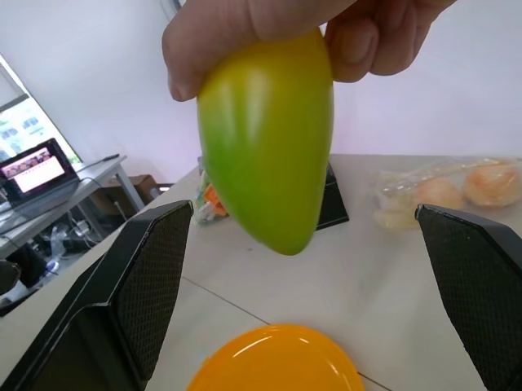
Q: How wide should I open the fingers to get around the fruit located at (269, 138)? (Unit: inches) Use a full sentence.
A: The width across the fruit located at (269, 138) works out to 1.9 inches.
Q: Length of the fruit located at (269, 138) (longest side)? (Unit: inches) Use a full sentence.
A: At full length, the fruit located at (269, 138) measures close to 2.7 inches.
